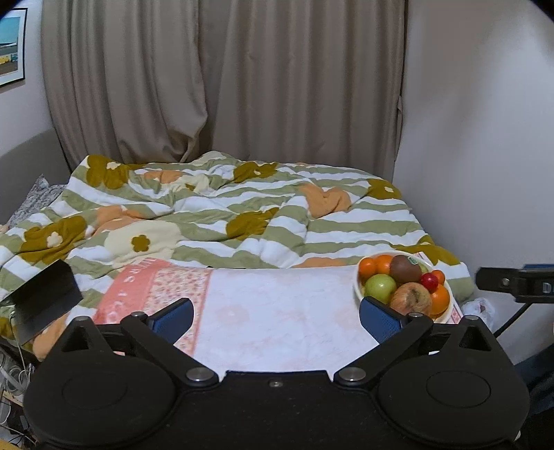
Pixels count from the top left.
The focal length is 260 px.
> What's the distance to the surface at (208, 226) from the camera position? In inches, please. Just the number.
34.5
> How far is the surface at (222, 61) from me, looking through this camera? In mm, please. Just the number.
1097
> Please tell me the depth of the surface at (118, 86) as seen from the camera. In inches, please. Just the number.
40.1
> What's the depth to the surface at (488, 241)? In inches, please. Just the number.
27.6
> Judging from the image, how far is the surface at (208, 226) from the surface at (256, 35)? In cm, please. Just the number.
105.1
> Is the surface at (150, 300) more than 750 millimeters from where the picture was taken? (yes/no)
No
